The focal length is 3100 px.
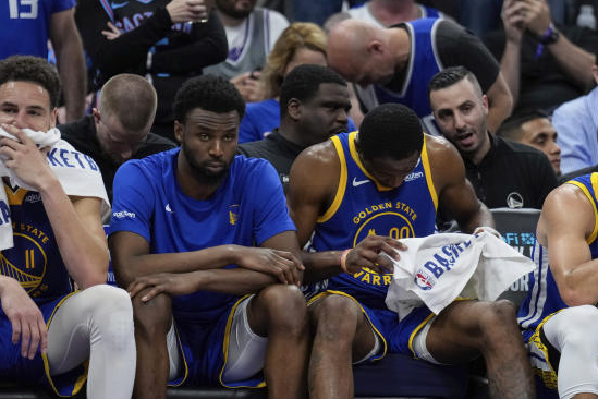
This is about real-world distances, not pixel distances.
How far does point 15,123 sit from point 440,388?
1.85 metres

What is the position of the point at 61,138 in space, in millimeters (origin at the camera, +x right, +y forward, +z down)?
(-925, 12080, -235)

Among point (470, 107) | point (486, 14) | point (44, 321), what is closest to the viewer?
point (44, 321)

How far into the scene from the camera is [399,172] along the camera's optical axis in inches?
464

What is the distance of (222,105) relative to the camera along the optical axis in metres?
11.3

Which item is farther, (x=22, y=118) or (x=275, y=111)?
(x=275, y=111)

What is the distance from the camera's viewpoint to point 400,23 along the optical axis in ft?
52.4

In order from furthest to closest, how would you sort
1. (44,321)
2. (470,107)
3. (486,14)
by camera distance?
(486,14)
(470,107)
(44,321)

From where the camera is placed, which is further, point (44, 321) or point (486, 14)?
point (486, 14)

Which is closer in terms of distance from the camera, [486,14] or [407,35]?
[407,35]

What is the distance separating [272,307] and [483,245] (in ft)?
3.45

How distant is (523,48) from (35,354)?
26.7 feet

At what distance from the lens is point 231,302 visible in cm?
1150

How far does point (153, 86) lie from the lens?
45.4ft

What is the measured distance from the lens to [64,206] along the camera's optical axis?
34.5ft

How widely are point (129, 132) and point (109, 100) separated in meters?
0.16

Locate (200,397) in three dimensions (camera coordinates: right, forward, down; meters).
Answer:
(-0.35, 10.99, 0.70)

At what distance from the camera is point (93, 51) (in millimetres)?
15070

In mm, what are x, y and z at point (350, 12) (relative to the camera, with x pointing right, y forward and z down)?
(301, 18244, -1099)

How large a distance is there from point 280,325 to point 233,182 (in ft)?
3.04

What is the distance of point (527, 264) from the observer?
11.5 metres

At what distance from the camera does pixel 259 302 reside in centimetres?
1101

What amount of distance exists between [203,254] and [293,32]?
15.7 feet
